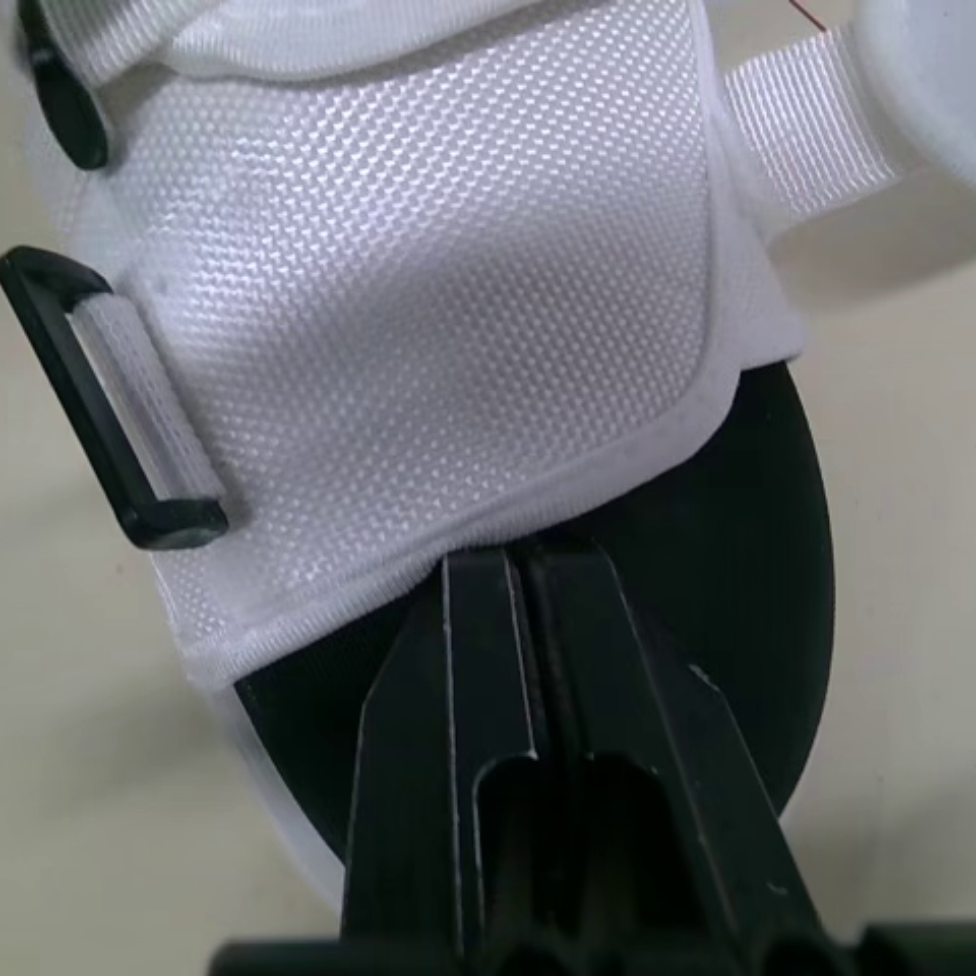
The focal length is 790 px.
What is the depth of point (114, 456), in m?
0.08
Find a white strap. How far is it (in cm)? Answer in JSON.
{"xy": [826, 147], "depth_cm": 11.4}
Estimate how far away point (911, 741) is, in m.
0.12
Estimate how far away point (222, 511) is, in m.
0.09
